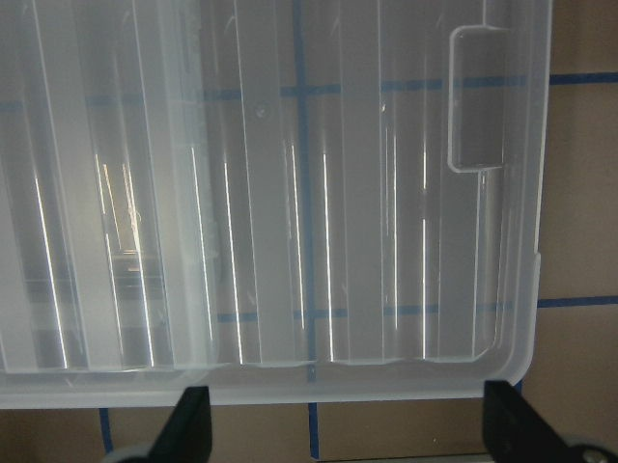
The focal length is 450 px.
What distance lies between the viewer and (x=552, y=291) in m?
0.499

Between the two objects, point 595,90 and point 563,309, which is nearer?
point 595,90

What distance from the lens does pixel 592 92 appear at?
17.80 inches

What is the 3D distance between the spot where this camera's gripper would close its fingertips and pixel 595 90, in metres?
0.449

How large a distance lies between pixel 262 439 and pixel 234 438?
3.3cm

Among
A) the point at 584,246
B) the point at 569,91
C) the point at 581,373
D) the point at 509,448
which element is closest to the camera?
the point at 509,448

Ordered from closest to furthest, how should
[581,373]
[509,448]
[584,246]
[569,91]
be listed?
[509,448], [569,91], [584,246], [581,373]

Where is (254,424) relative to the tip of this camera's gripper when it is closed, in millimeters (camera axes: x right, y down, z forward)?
(-79, 171, 371)

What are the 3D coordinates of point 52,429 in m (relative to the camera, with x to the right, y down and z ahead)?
(-0.308, 0.237, 0.532)

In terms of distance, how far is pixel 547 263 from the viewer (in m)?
0.491

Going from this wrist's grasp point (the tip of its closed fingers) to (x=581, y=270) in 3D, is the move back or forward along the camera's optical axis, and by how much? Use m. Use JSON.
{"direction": "forward", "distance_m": 0.333}

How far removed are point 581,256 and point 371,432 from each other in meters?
0.313

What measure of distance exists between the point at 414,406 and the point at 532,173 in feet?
1.128

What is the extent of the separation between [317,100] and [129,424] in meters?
0.432

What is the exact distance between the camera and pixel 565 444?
0.109m

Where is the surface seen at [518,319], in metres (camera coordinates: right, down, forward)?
(0.144, 0.062, 0.313)

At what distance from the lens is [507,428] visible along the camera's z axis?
128mm

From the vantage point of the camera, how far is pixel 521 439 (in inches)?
4.68

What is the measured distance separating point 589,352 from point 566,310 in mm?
63

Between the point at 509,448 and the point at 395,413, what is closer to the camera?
the point at 509,448

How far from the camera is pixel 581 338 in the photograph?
511 mm

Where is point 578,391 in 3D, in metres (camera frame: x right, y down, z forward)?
(0.316, 0.188, 0.527)

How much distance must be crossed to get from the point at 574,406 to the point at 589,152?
29.9cm

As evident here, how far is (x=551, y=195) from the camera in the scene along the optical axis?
47.5cm

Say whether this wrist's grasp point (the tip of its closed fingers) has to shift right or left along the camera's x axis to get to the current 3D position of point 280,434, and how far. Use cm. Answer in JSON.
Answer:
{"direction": "left", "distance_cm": 4.8}

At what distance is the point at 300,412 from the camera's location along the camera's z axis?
528 mm

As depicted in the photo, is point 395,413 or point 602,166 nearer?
point 602,166
